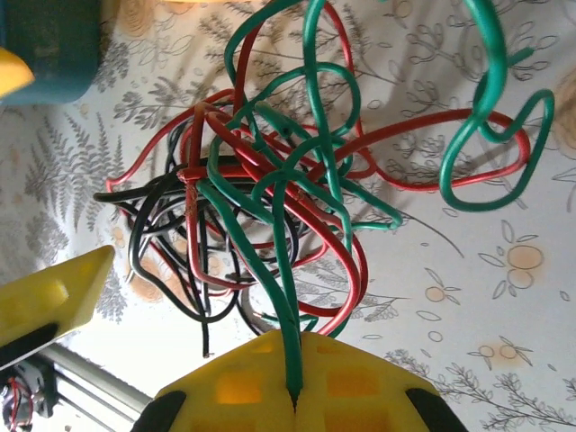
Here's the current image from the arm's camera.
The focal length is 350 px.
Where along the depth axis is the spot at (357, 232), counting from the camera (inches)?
Close to 7.3 in.
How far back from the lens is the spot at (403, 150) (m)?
About 0.165 m.
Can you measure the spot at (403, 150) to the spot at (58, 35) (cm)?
Roughly 21.6 cm.
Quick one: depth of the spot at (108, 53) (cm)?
That's 24.5 cm.
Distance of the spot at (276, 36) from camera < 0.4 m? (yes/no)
Yes.
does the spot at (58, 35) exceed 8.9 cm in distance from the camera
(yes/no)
Yes.
